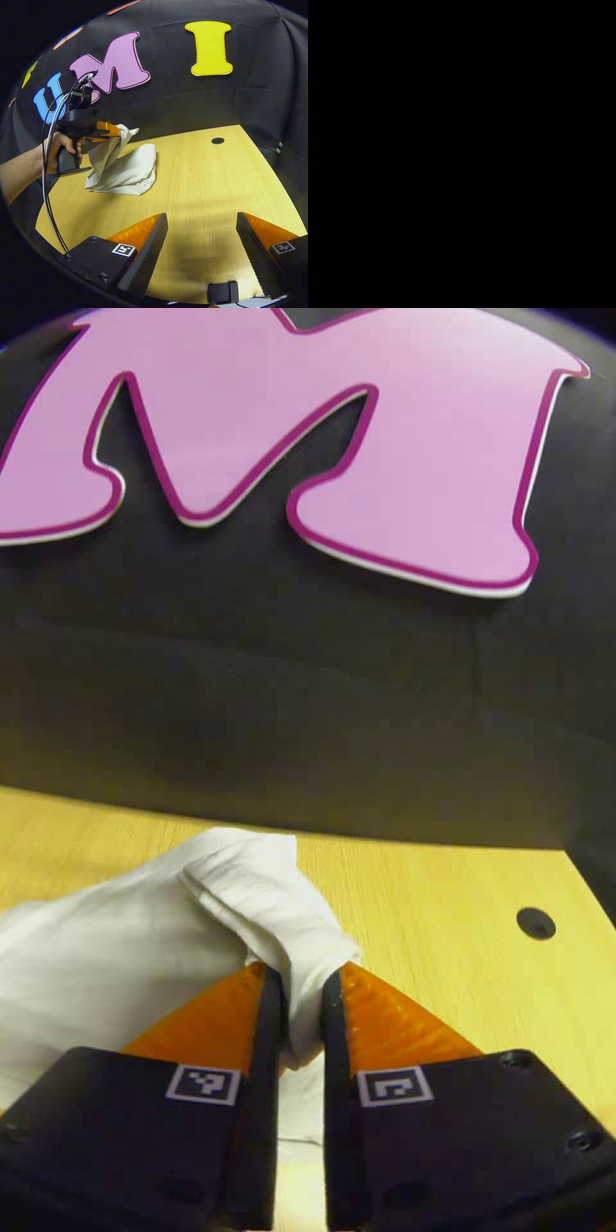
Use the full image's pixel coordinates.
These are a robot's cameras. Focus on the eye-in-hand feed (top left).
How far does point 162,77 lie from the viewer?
473mm

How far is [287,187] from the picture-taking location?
42.4 cm

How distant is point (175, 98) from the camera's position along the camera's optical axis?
542 mm

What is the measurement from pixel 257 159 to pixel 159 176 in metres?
0.356

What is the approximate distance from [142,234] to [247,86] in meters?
0.652

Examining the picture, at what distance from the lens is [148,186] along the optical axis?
17.64 inches

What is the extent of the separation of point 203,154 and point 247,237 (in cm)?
44.5

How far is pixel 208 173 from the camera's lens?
1.345 feet

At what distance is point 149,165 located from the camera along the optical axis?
18.94 inches

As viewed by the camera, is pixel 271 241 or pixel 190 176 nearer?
pixel 271 241

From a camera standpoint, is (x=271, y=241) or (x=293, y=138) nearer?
(x=271, y=241)

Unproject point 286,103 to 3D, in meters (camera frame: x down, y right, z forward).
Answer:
(-0.286, 0.570, 0.366)

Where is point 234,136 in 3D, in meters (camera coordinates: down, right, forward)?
(-0.092, 0.353, 0.530)

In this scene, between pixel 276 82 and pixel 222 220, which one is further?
pixel 276 82

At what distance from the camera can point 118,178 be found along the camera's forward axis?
0.494 meters

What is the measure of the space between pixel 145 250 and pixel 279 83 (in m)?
0.732

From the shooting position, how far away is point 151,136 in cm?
73.3
